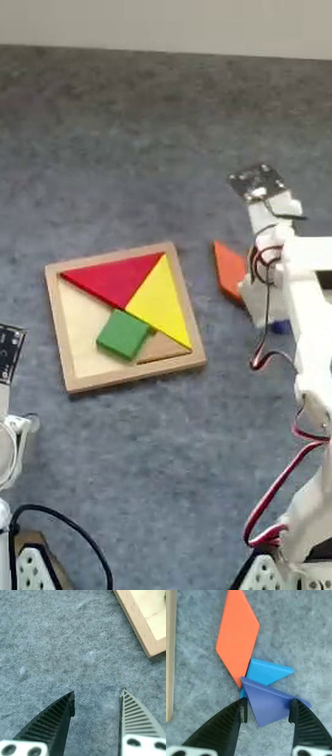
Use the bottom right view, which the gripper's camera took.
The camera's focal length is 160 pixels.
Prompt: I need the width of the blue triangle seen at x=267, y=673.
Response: 17 millimeters

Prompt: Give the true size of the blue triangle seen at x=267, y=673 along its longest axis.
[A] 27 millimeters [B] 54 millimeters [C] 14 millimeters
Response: [A] 27 millimeters

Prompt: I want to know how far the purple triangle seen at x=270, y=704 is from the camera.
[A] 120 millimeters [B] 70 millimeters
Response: [A] 120 millimeters

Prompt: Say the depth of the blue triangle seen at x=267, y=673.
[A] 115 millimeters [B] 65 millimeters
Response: [A] 115 millimeters

